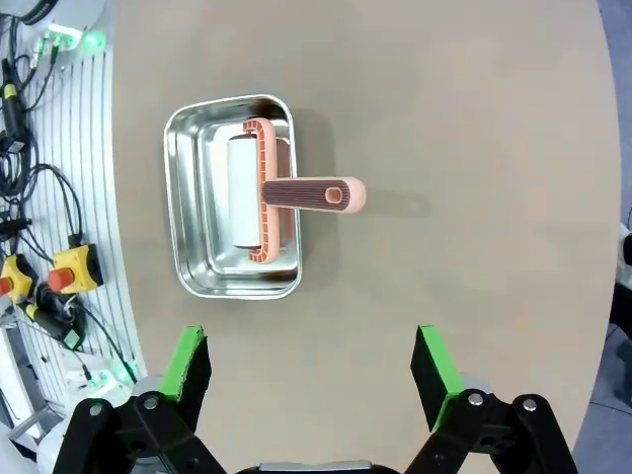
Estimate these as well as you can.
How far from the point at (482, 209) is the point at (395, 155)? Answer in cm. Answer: approximately 10.3 centimeters
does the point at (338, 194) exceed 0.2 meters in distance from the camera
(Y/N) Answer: Y
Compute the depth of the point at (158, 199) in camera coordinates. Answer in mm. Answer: approximately 398 millimeters
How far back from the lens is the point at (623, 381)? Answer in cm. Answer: approximately 109.9 centimeters
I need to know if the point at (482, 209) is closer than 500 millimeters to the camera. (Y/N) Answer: Y
